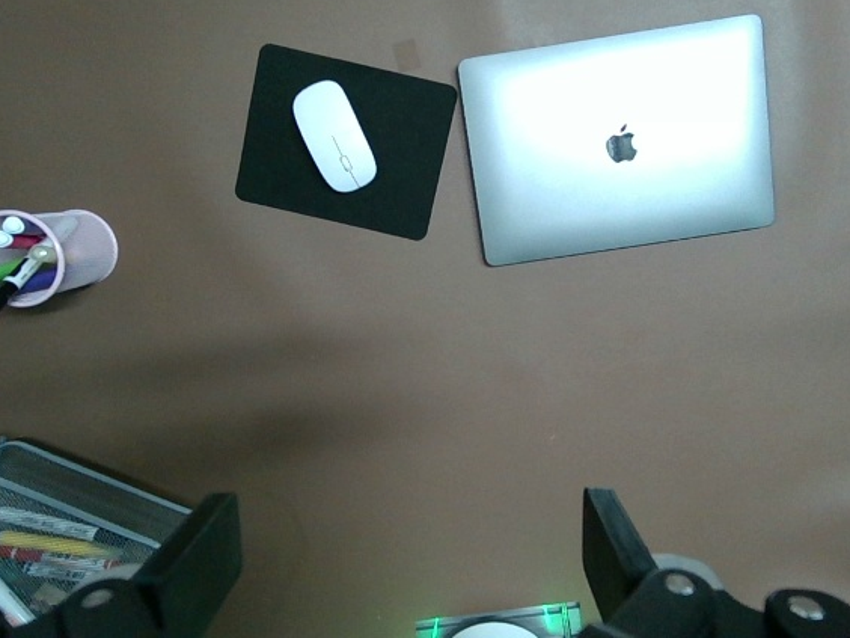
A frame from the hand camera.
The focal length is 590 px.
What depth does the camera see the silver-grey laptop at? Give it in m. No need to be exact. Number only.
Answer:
0.59
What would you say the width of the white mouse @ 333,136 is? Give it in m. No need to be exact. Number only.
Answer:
0.06
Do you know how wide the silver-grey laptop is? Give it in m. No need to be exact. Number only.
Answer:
0.21
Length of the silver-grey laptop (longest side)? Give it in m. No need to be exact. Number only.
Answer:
0.30
